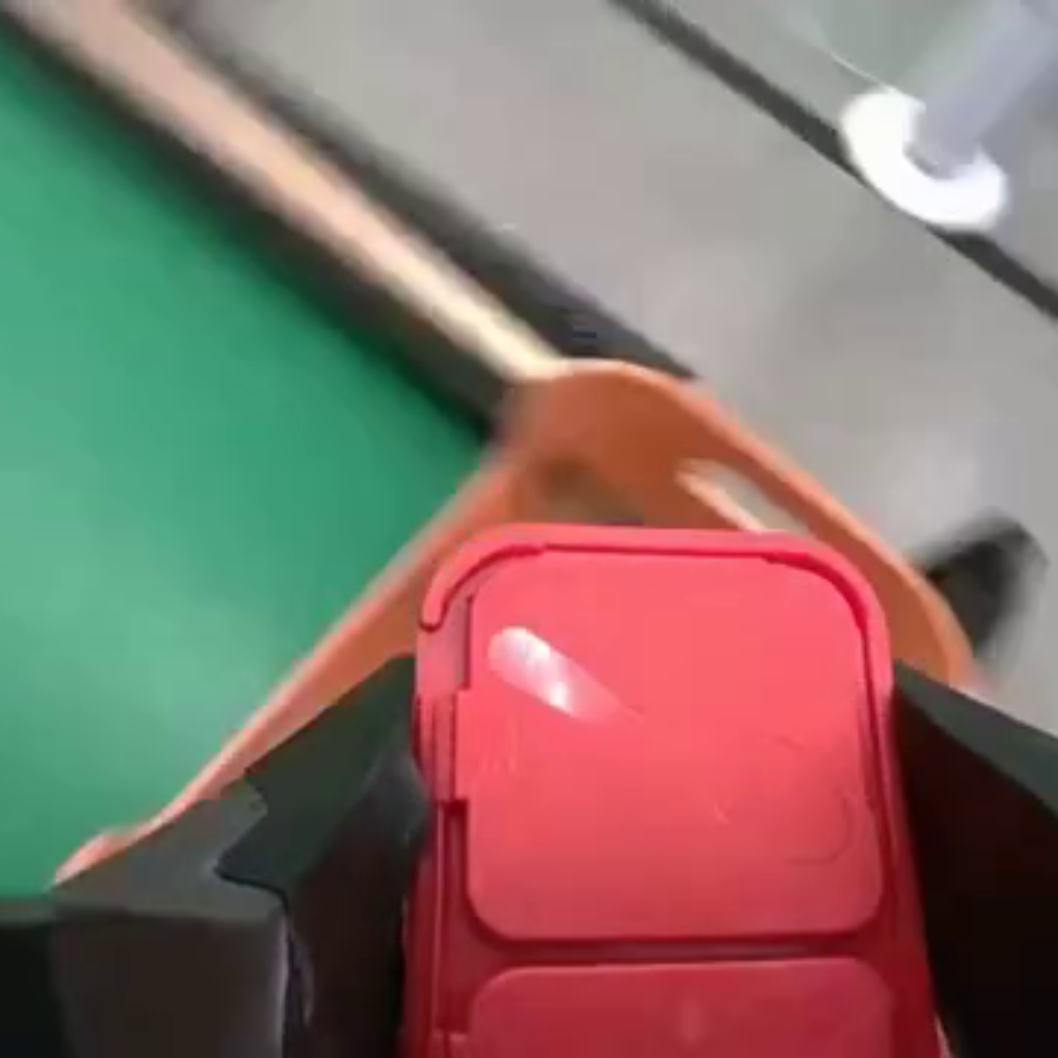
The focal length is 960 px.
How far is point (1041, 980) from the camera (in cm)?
7.2
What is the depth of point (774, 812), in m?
0.090
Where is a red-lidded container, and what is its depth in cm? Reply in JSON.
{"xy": [662, 891], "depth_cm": 8.6}
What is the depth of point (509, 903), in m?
0.084
